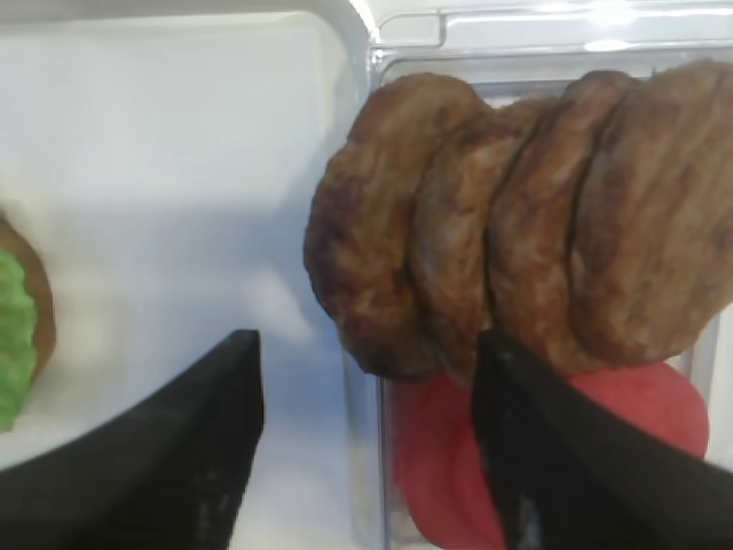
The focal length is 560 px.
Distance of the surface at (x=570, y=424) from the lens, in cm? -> About 8 cm
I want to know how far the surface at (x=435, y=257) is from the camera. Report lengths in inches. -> About 6 in
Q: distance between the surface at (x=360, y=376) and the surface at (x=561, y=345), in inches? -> About 4 in
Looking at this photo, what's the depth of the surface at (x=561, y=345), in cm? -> About 16 cm
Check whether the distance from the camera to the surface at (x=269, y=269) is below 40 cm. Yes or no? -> Yes
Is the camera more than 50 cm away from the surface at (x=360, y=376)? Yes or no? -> No
